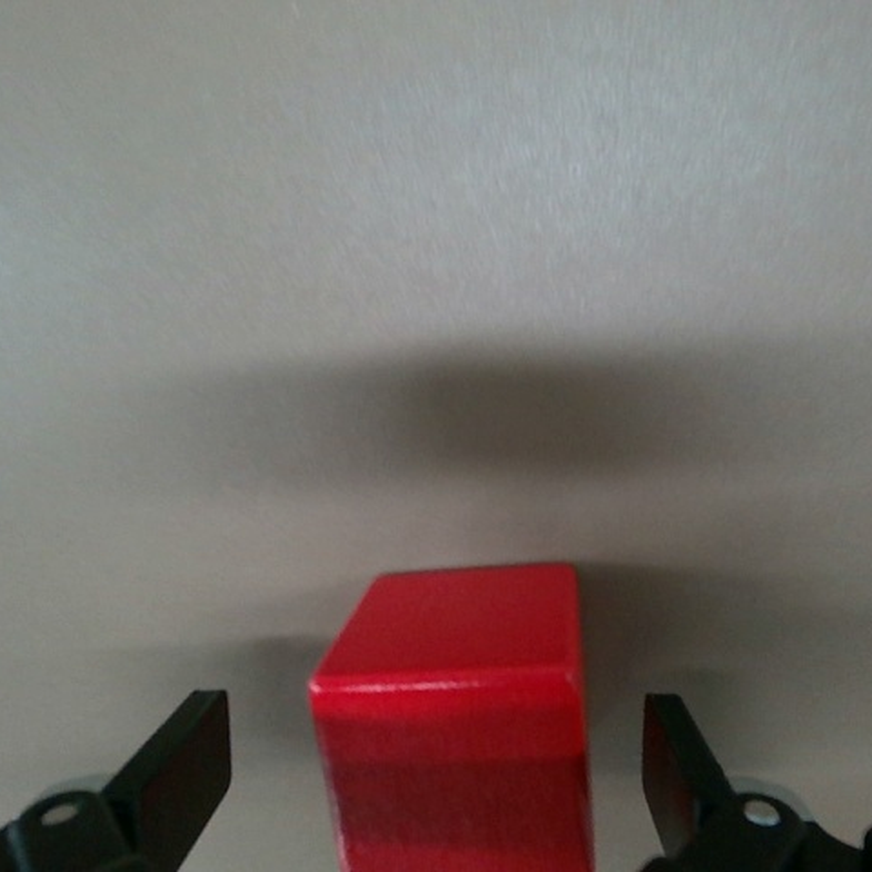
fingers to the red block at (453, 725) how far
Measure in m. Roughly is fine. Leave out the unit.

0.05

